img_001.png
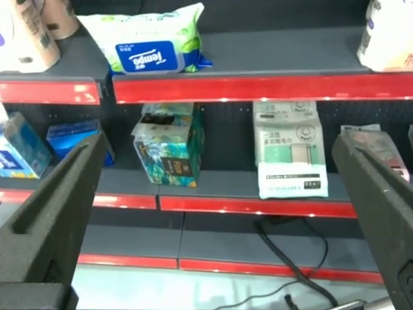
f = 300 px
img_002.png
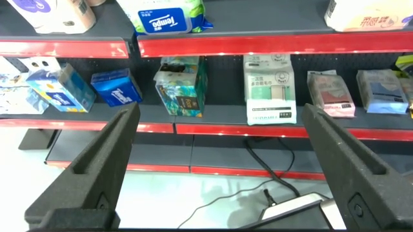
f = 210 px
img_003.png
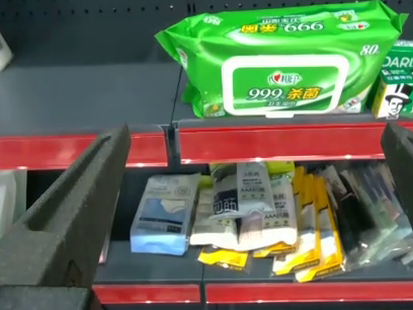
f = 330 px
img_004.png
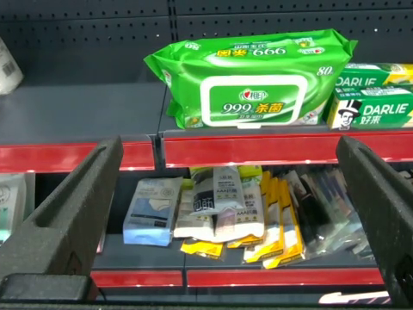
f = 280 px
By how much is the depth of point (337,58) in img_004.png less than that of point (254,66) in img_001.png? 18.6cm
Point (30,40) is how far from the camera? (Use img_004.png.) around 57.1cm
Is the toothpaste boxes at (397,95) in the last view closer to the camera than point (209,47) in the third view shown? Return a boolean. false
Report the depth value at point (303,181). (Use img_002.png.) around 112.4cm
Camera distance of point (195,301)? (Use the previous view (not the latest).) around 72.1cm
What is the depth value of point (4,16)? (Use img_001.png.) around 44.8cm
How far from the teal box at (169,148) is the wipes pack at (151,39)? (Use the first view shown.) around 28.7cm
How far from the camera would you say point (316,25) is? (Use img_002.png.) around 44.8cm
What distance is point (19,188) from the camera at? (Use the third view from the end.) around 119.3cm
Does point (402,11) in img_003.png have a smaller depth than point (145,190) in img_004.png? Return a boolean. true
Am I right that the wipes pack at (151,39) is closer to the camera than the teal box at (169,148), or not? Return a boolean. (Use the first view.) true
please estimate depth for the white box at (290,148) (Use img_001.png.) around 77.4cm
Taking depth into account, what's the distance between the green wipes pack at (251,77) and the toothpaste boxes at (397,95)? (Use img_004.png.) around 21.4cm
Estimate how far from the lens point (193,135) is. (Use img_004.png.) around 37.3cm
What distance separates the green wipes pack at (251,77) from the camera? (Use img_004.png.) around 31.3cm
